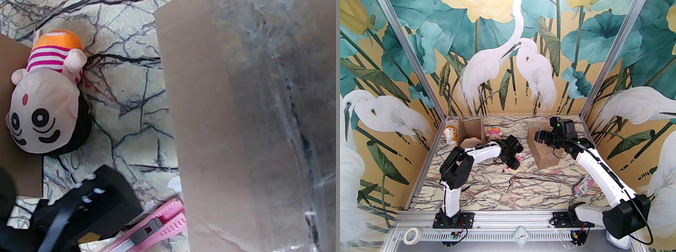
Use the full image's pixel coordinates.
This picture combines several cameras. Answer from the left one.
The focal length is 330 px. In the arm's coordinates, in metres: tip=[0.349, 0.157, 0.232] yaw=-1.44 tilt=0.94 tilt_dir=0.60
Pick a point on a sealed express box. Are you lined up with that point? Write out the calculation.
Sealed express box: at (297, 103)
Spot straight below the gripper: (218, 222)
Error right in the picture ≈ 0.043 m
Error up in the picture ≈ 0.053 m
Picture right, in the arm's axes = (cos(yaw), sin(yaw)) = (cos(-1.44), sin(-1.44)) = (0.130, -0.991)
Picture up, in the arm's axes = (-sin(yaw), cos(yaw)) = (0.991, 0.130)
Move = error right × picture right + error up × picture up = 0.043 × (0.130, -0.991) + 0.053 × (0.991, 0.130) = (0.058, -0.036) m
Target = tip + move = (0.349, 0.157) + (0.058, -0.036) = (0.407, 0.121) m
Length of the move = √(0.058² + (-0.036)²) = 0.068 m
Lined up (within 0.02 m)? 0.068 ≥ 0.02, so no
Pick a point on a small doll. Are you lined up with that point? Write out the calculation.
Small doll: at (47, 108)
Spot straight below the gripper: (218, 222)
Error right in the picture ≈ -0.224 m
Error up in the picture ≈ 0.109 m
Picture right, in the arm's axes = (cos(yaw), sin(yaw)) = (cos(-1.44), sin(-1.44)) = (0.130, -0.991)
Picture up, in the arm's axes = (-sin(yaw), cos(yaw)) = (0.991, 0.130)
Move = error right × picture right + error up × picture up = -0.224 × (0.130, -0.991) + 0.109 × (0.991, 0.130) = (0.079, 0.236) m
Target = tip + move = (0.349, 0.157) + (0.079, 0.236) = (0.428, 0.393) m
Length of the move = √(0.079² + 0.236²) = 0.249 m
Lined up (within 0.02 m)? 0.249 ≥ 0.02, so no
